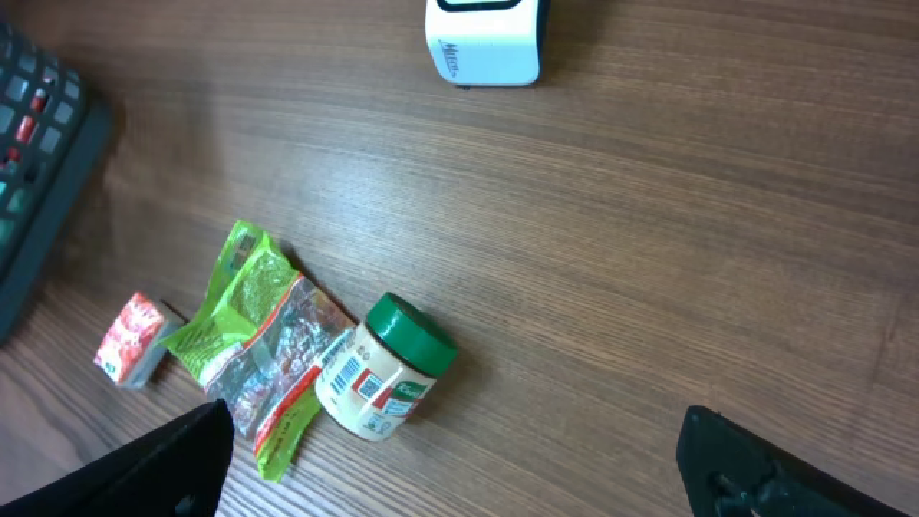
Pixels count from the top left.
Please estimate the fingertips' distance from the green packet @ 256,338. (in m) Approximately 0.33 meters.
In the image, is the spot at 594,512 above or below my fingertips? Below.
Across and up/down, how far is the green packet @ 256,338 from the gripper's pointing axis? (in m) Left 0.17 meters, then down 0.15 meters.
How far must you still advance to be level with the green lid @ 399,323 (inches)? Approximately 7 inches.
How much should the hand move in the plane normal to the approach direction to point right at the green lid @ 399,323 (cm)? Left 4 centimeters, then down 9 centimeters.
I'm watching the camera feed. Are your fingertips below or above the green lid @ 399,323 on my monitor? Below.
